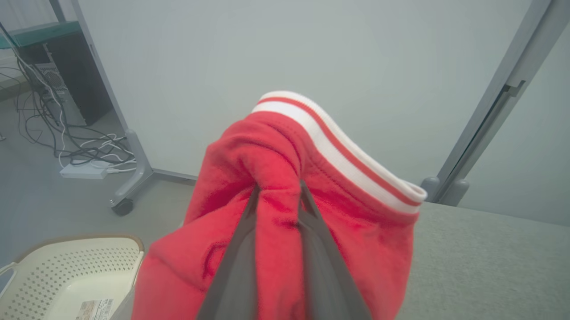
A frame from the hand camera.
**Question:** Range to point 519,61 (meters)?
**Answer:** about 0.386 meters

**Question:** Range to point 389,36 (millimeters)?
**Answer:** about 410 millimeters

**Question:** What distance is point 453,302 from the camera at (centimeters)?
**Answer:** about 20.9 centimeters

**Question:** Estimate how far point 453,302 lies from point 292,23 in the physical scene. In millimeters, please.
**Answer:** about 507 millimeters

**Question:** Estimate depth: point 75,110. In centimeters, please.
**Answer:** about 119.2 centimeters

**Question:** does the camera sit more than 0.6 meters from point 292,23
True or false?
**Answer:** false

